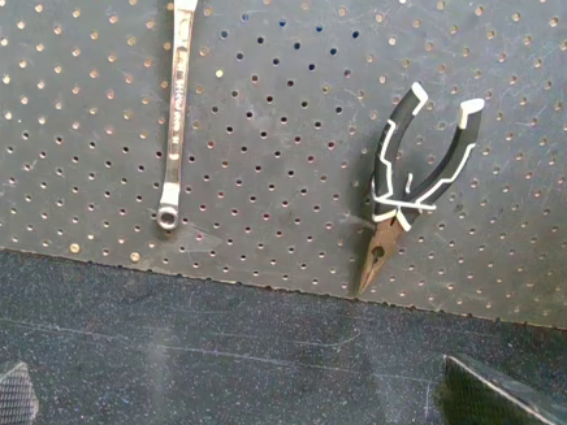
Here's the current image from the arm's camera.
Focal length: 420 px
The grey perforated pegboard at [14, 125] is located 305 millimeters from the end effector's fingertips.
